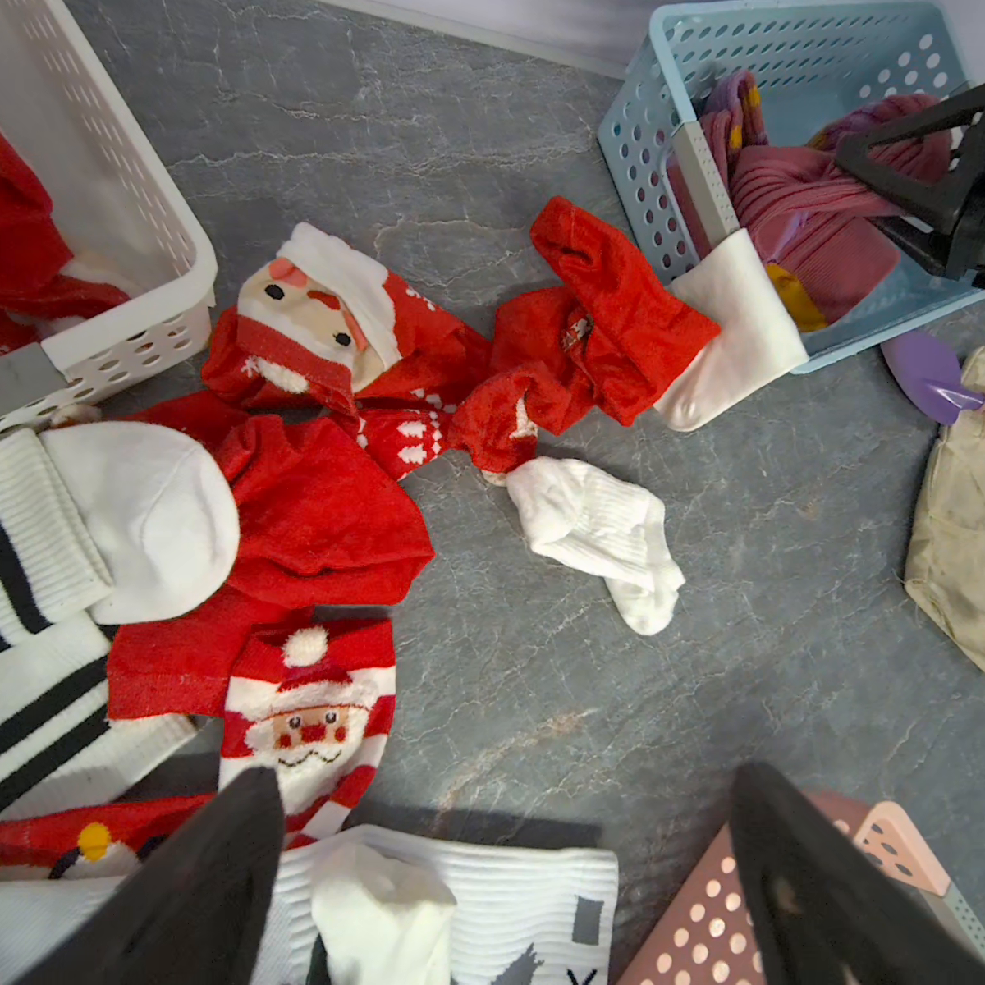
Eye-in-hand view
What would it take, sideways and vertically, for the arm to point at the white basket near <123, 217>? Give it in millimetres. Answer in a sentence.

Aligning the claw with the white basket in the end effector's frame takes 178 mm left and 76 mm up.

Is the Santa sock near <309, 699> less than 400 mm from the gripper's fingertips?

Yes

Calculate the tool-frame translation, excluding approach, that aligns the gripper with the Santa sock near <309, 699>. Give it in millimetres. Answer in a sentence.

To center the Santa sock near <309, 699> on the tool axis, the gripper moves 86 mm left and 111 mm down.

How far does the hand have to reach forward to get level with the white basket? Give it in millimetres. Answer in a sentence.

Along where the gripper points, the separation between its tips and the white basket is 229 mm.

